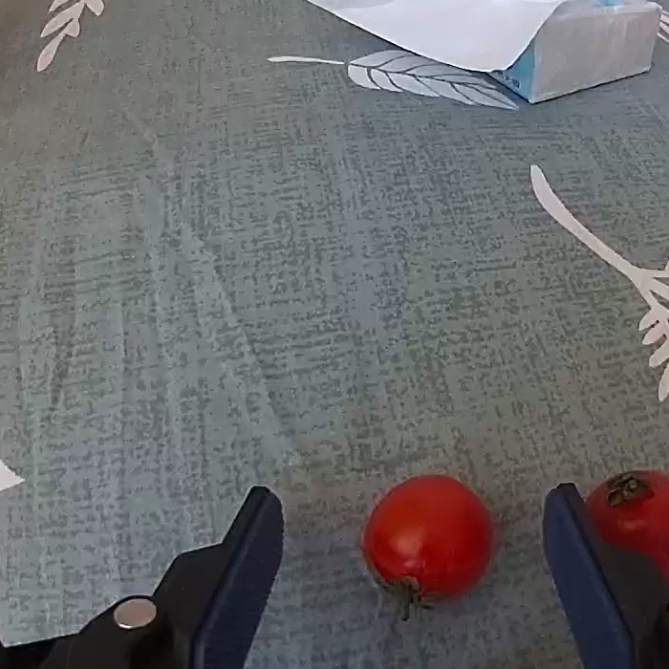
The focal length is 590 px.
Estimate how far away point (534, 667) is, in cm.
11.7
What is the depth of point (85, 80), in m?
0.23
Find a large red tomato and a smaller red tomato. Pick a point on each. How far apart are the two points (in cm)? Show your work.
Large red tomato: pixel (426, 542), depth ≈ 11.2 cm
Smaller red tomato: pixel (644, 511), depth ≈ 11.5 cm
Difference in the image plane ≈ 4.6 cm
Depth difference = 11.5 − 11.2 = 0.3 cm
Distance = √(difference in the image plane² + depth difference²) = √(4.6² + 0.3²) = 4.6 cm
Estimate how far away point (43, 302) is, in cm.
15.9
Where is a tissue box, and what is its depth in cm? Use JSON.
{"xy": [601, 37], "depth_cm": 22.3}
